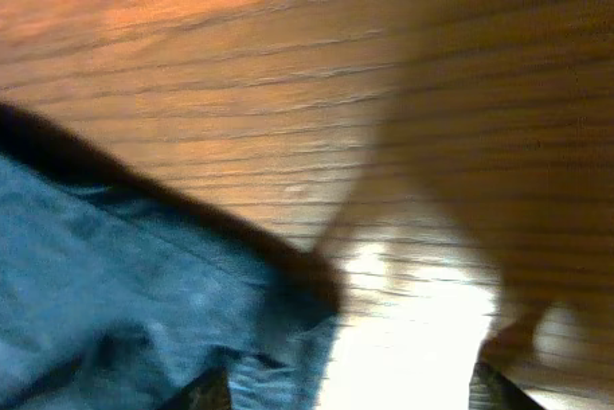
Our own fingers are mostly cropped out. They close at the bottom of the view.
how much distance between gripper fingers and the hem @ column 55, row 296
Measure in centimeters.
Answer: roughly 10.5 centimeters
